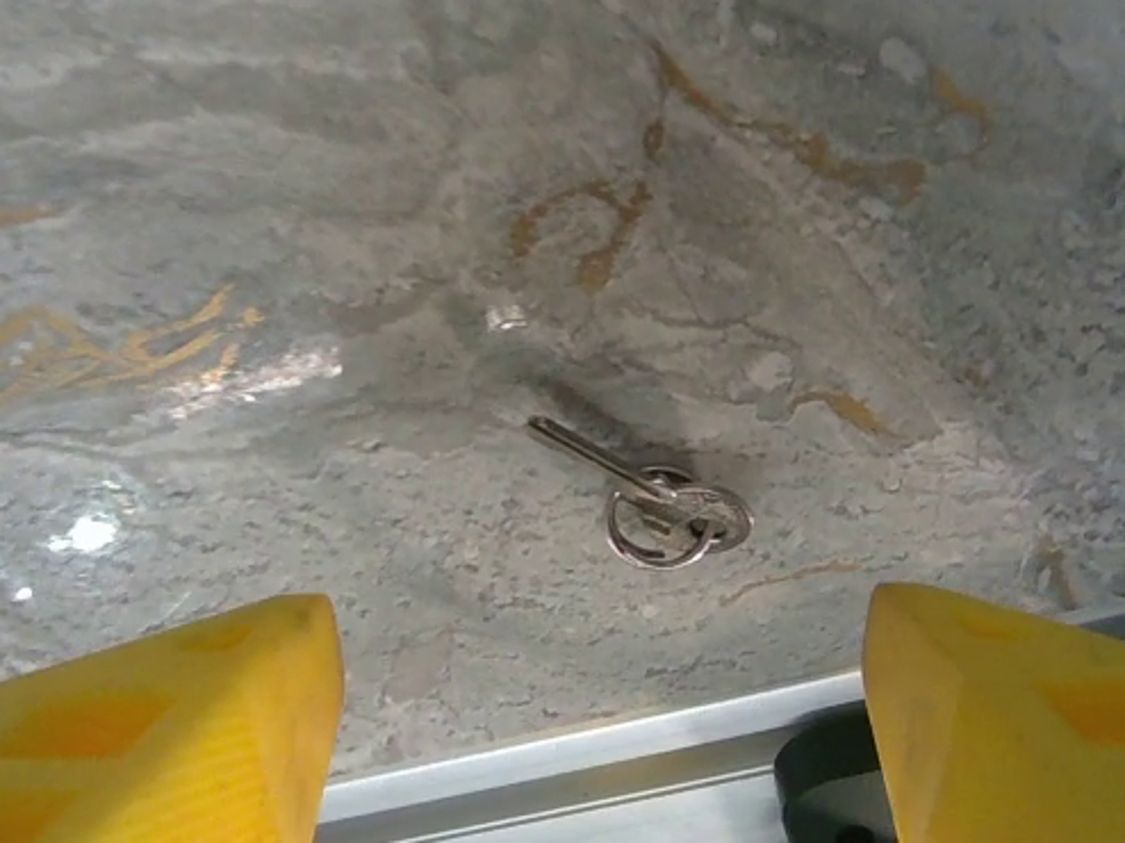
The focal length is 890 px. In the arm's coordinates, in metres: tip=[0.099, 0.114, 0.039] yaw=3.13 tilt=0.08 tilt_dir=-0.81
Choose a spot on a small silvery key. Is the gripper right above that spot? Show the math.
Small silvery key: at (638, 493)
Where the gripper would land: (613, 484)
Error right in the picture ≈ 0.004 m
Error up in the picture ≈ -0.002 m
Picture right, in the arm's axes = (cos(yaw), sin(yaw)) = (cos(3.13), sin(3.13)) = (-1.000, 0.012)
Picture up, in the arm's axes = (-sin(yaw), cos(yaw)) = (-0.012, -1.000)
Move = error right · picture right + error up · picture up = 0.004 · (-1.000, 0.012) + (-0.002) · (-0.012, -1.000) = (-0.004, 0.002) m
Goal = tip + move = (0.099, 0.114) + (-0.004, 0.002) = (0.095, 0.116) m
Distance to move = √((-0.004)² + 0.002²) = 0.004 m
Lined up (within 0.02 m)? 0.004 < 0.02, so yes
